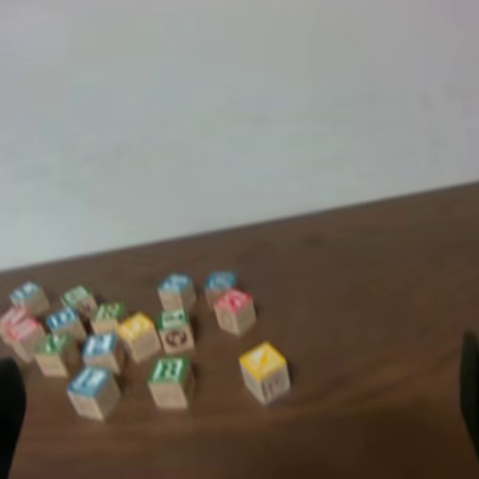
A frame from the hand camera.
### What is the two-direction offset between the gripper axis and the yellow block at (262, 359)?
2.2 centimeters right, 16.8 centimeters down

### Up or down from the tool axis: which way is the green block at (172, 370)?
down

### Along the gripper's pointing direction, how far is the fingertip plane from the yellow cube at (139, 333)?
27.2 centimeters

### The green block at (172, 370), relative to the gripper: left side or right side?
left

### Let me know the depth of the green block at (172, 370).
36.8 centimeters

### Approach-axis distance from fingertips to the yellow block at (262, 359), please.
21.1 centimeters

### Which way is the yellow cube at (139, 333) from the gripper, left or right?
left

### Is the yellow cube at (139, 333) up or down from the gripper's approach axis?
down

